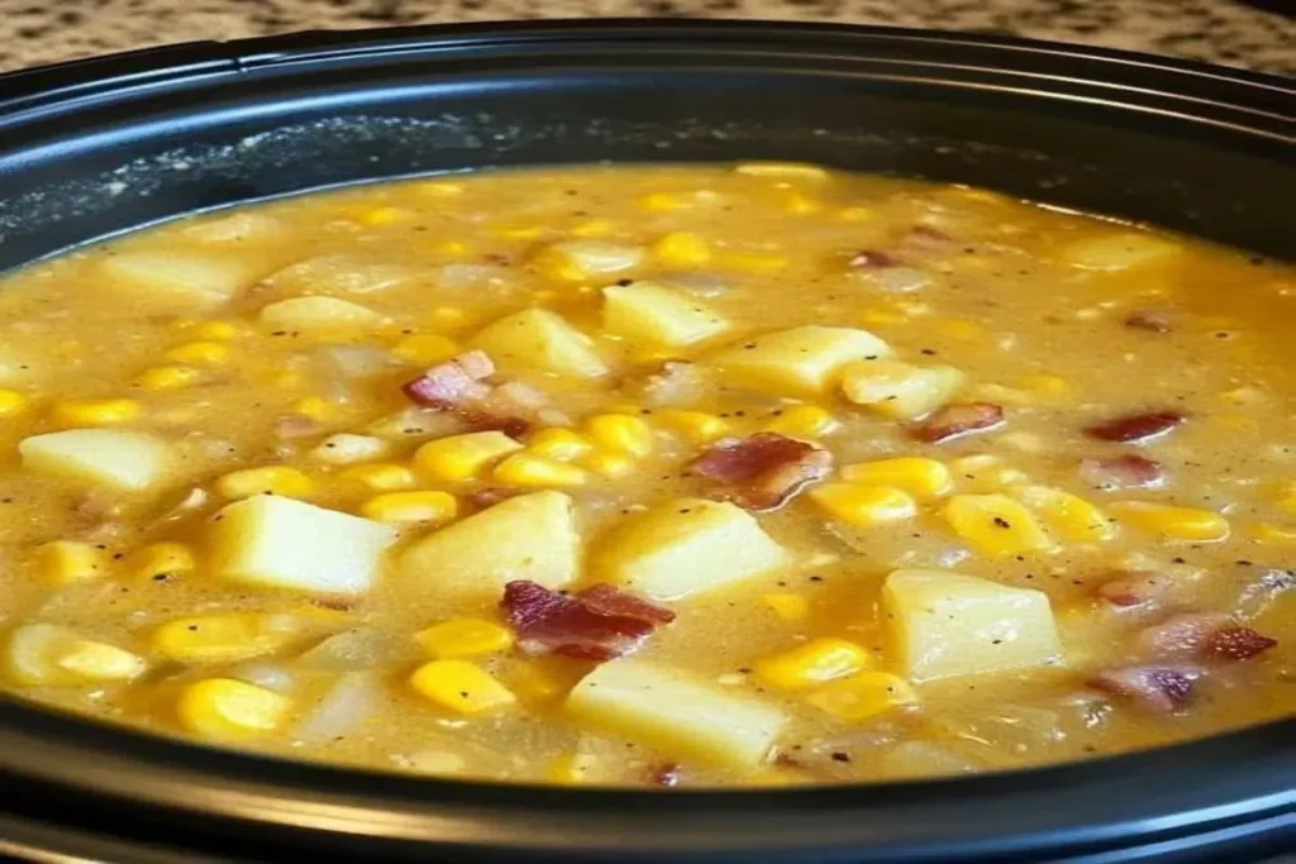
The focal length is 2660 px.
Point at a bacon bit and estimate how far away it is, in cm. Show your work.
Location: (580, 621)
Opposite edges: (505, 615), (671, 621)
Apparent size = sqrt((671 - 505)^2 + (621 - 615)^2) = 166 px
Real size ≈ 1.8 cm
Depth = focal length * real size / apparent size = 2660 * 1.8 / 166 = 28.8 cm
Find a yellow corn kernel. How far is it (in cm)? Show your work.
Location: (222, 638)
Opposite edges: (151, 643), (300, 633)
Apparent size = sqrt((300 - 151)^2 + (643 - 633)^2) = 149 px
Real size ≈ 1.6 cm
Depth = focal length * real size / apparent size = 2660 * 1.6 / 149 = 28.6 cm
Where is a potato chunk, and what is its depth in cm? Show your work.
Location: (676, 714)
Opposite edges: (575, 688), (773, 740)
Apparent size = sqrt((773 - 575)^2 + (740 - 688)^2) = 205 px
Real size ≈ 2.1 cm
Depth = focal length * real size / apparent size = 2660 * 2.1 / 205 = 27.2 cm
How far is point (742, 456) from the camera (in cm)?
33.2
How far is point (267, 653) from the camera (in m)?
0.289
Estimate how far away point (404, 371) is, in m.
0.358
